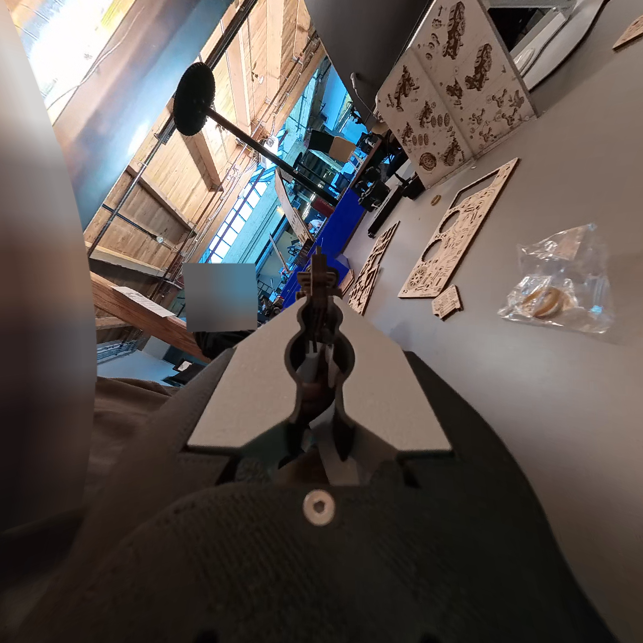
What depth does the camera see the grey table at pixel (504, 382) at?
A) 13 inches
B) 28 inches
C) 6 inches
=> C
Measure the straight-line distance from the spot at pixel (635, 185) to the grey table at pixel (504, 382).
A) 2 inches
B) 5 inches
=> B
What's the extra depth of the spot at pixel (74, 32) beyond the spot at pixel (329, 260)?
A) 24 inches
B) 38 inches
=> B
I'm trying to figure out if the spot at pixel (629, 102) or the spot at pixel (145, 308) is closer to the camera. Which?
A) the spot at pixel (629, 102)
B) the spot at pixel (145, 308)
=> A
